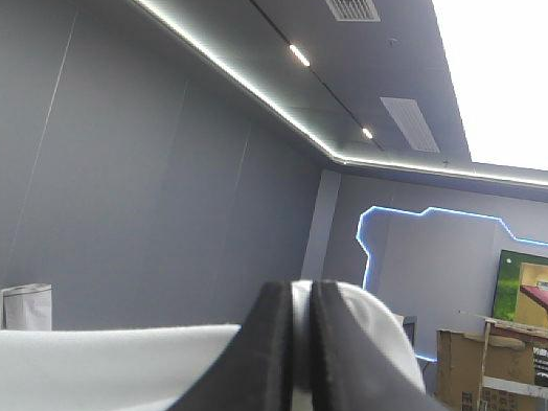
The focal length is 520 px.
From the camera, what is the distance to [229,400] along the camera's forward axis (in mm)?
74

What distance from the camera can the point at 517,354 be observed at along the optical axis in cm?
388.1

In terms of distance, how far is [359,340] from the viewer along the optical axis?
9.1cm

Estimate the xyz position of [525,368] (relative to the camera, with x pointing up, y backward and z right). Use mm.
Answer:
(-1201, -3839, 1854)

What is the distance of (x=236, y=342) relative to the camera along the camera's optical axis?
0.092 m

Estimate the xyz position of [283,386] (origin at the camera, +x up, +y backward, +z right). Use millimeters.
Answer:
(-29, -85, 2)

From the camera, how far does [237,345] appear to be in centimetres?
9.0

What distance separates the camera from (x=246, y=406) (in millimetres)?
72

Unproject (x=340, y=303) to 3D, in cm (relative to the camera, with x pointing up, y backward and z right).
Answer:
(-2.0, -10.5, 1.3)

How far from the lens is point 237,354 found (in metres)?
0.088

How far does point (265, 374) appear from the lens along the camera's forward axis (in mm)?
81

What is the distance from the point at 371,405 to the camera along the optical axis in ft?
0.237
